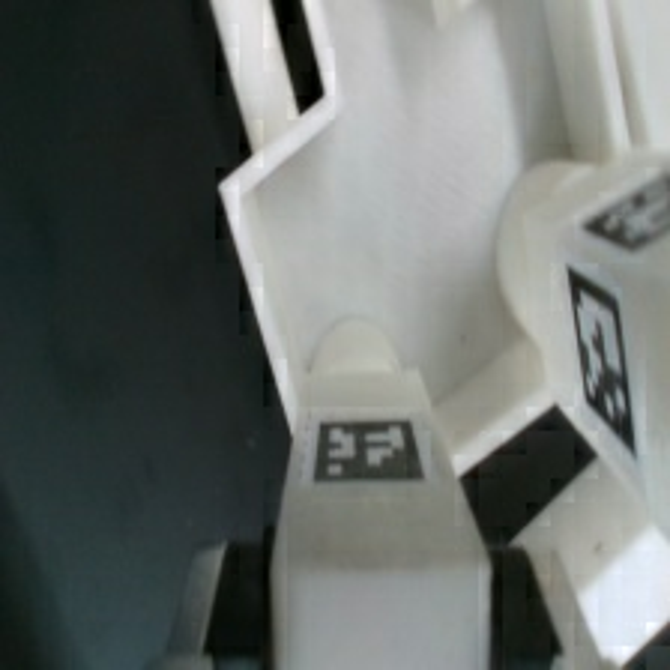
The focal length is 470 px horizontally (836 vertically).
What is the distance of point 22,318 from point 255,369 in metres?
0.078

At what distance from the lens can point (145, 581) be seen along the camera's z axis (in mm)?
172

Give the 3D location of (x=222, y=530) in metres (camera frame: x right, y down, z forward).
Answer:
(-0.042, 0.041, 0.170)

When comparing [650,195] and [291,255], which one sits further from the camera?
[291,255]

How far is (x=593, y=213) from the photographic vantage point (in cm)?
10.8

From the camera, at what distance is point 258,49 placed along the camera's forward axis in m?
0.134

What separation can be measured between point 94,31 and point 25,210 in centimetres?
4.0

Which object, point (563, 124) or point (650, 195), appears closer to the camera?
point (650, 195)

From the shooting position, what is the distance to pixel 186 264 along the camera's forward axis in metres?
0.157

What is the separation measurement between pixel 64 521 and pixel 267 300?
95mm

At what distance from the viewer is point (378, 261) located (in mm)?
156

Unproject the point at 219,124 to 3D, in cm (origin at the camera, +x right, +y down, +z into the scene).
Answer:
(-3.8, -3.7, 15.1)

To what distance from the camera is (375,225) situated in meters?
0.155

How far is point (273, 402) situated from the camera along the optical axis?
0.164 metres

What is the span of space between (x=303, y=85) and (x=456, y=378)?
0.245 ft

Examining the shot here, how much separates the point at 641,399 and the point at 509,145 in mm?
76

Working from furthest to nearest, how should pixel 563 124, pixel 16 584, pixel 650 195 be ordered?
pixel 16 584, pixel 563 124, pixel 650 195

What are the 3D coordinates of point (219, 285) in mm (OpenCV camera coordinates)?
(-40, -8, 158)

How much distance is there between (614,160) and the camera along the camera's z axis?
122 millimetres

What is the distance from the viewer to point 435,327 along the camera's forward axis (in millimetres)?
159

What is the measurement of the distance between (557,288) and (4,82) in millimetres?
167

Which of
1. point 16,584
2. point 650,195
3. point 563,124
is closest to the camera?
point 650,195
